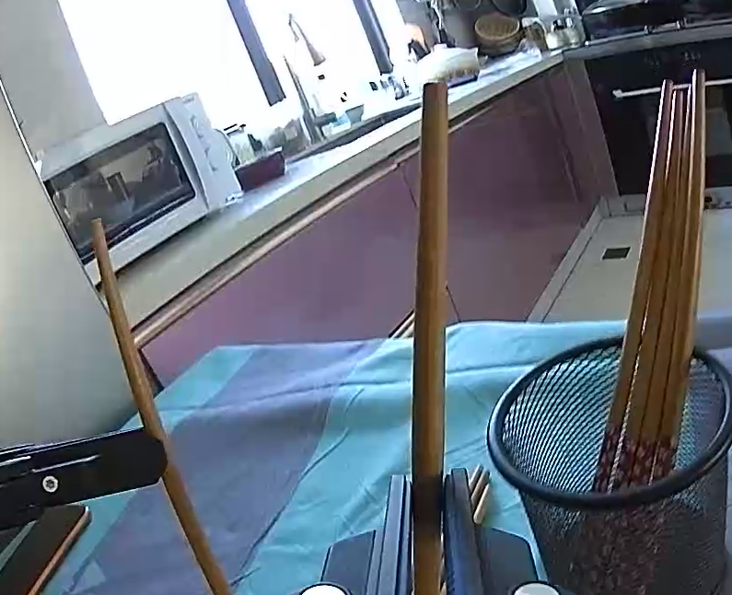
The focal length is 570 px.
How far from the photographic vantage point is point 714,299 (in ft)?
5.09

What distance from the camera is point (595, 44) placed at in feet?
6.78

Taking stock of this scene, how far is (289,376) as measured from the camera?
51.8 centimetres

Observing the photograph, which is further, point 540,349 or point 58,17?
point 58,17

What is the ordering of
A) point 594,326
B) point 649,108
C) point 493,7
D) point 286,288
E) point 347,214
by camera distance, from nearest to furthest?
point 594,326, point 286,288, point 347,214, point 649,108, point 493,7

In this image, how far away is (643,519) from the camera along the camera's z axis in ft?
0.47

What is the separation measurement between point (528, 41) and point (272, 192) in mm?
2031

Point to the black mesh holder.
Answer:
(629, 553)

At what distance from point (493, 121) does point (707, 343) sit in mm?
1468

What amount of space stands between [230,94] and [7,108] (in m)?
1.30

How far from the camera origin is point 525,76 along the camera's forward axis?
6.003ft

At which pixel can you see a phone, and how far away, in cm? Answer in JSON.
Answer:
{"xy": [37, 568], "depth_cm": 37.2}

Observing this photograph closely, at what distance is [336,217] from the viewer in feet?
3.53

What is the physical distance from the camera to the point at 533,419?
0.21 metres

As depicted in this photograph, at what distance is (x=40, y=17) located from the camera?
106.3 cm

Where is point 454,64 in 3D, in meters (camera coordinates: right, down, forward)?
(0.315, -0.888, 1.994)

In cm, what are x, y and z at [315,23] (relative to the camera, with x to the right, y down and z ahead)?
(-22.5, -111.8, 211.3)

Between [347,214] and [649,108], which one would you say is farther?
[649,108]

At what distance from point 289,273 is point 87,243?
0.36m
